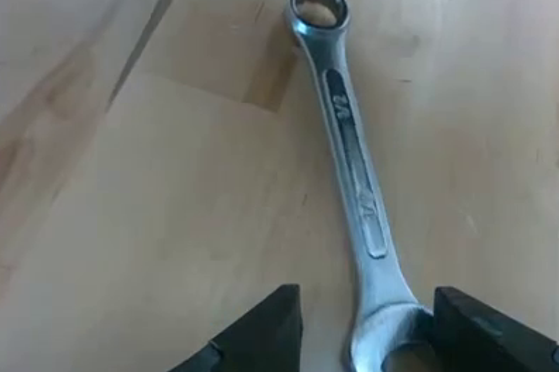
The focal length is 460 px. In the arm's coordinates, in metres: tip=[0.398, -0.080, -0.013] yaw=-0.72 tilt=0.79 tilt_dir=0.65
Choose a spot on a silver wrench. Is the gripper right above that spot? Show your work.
Silver wrench: pixel (356, 179)
Where the gripper would land: (368, 305)
Error right in the image ≈ -0.006 m
Error up in the image ≈ 0.025 m
Image right, in the arm's axes = (cos(yaw), sin(yaw)) = (cos(-0.72), sin(-0.72)) = (0.752, -0.659)
Image up, in the arm's axes = (-sin(yaw), cos(yaw)) = (0.659, 0.752)
Move = error right × image right + error up × image up = -0.006 × (0.752, -0.659) + 0.025 × (0.659, 0.752) = (0.012, 0.023) m
Target = tip + move = (0.398, -0.080) + (0.012, 0.023) = (0.410, -0.057) m
Length of the move = √(0.012² + 0.023²) = 0.026 m
Lined up (within 0.02 m)? 0.026 ≥ 0.02, so no
